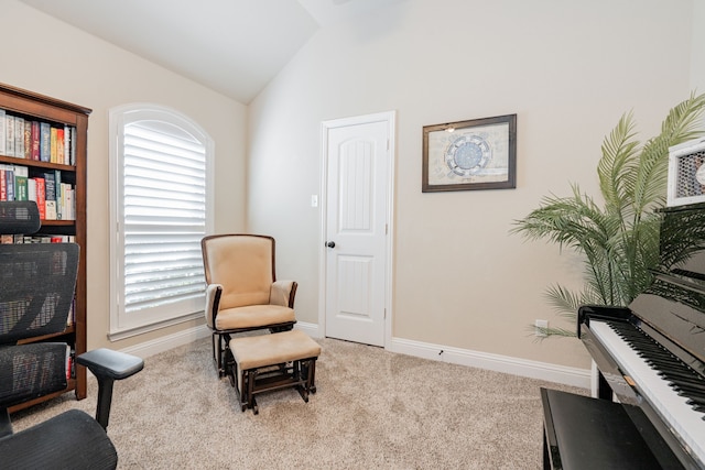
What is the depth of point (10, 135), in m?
1.76
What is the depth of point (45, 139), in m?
1.88
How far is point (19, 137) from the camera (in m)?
1.80
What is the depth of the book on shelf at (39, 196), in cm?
185.8
